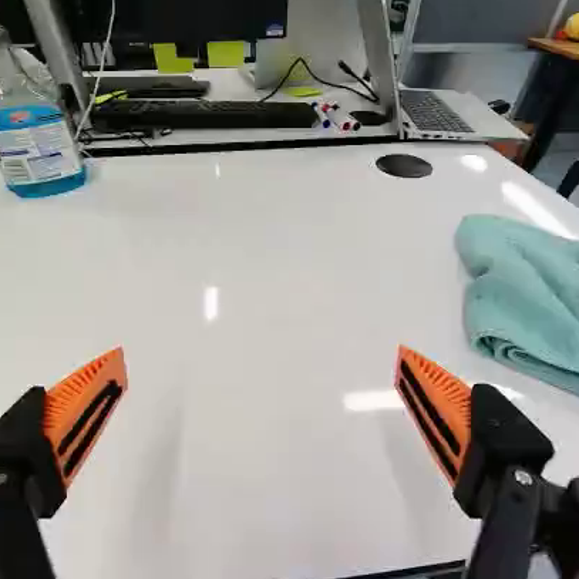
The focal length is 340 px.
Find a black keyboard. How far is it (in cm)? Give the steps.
Position in the image: (118, 114)
Opposite edges: (93, 115), (315, 115)
Apparent size = 315 - 93 = 222 px
Actual size: about 43.1 cm
Depth = focal length * actual size / apparent size = 340 * 43.1 / 222 = 66.0 cm
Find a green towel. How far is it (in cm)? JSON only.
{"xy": [574, 313], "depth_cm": 28.7}
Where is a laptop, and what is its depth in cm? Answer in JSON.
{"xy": [428, 114], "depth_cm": 69.9}
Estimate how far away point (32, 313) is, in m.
0.315
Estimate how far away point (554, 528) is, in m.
0.102
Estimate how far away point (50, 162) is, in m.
0.472
